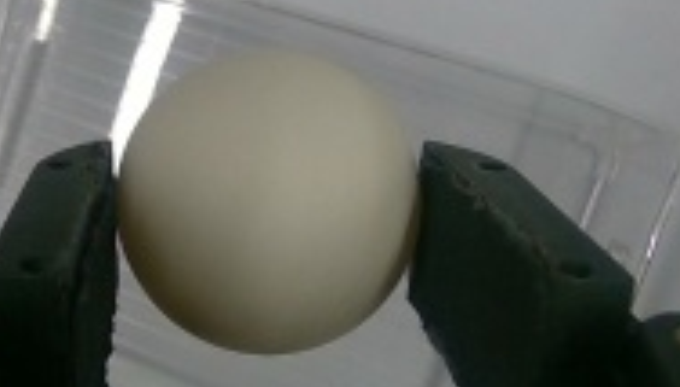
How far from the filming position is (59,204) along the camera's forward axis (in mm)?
84

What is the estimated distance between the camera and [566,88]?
31.3 cm

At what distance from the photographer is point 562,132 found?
31.4cm

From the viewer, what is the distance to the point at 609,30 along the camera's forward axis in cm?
31.0

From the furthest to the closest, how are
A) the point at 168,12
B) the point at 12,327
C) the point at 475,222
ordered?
the point at 168,12 > the point at 475,222 > the point at 12,327

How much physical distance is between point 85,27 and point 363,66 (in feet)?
0.398

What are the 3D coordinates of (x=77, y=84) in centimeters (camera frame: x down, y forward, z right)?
(-4.8, 33.0, -11.5)

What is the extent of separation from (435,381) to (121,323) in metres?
0.135

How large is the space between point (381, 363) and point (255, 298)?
25.3 centimetres

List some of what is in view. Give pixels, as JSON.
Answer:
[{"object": "white ball", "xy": [265, 204]}]

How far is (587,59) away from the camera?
312 millimetres

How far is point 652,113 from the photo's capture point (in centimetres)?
31.1

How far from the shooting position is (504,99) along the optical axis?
1.033 ft

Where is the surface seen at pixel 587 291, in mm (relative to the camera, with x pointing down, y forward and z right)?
(9, 76, 22)

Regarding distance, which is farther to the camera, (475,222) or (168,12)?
(168,12)

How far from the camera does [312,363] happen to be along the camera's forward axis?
1.092 feet

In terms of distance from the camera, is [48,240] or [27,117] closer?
[48,240]

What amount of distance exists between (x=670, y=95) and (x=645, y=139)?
0.058 feet
